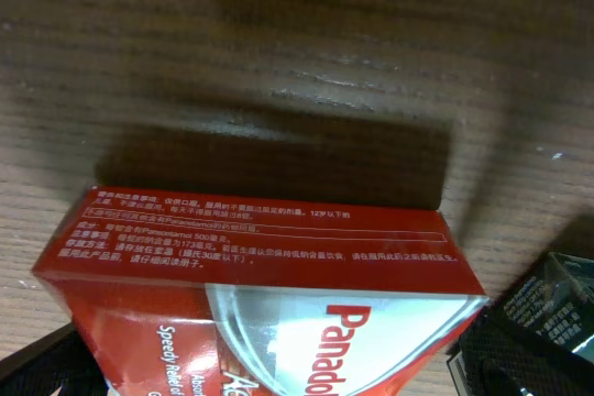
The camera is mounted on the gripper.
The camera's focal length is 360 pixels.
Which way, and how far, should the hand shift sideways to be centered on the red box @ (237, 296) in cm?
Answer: left 0.7 centimetres
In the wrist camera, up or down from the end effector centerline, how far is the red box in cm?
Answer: up 2.8 centimetres
